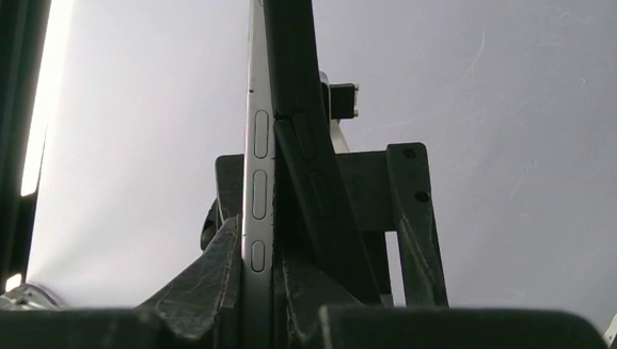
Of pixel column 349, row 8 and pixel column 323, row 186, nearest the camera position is pixel column 323, row 186.
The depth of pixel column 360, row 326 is 1.4 inches.
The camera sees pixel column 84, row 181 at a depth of 31.6 inches.
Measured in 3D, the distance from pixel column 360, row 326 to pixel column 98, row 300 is 37.7 inches.
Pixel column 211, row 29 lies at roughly 27.2 inches from the camera.
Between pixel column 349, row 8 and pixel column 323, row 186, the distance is 23.1 inches.
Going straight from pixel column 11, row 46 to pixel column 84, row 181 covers 80.9 inches.
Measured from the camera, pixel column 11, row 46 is 91.7 inches away.
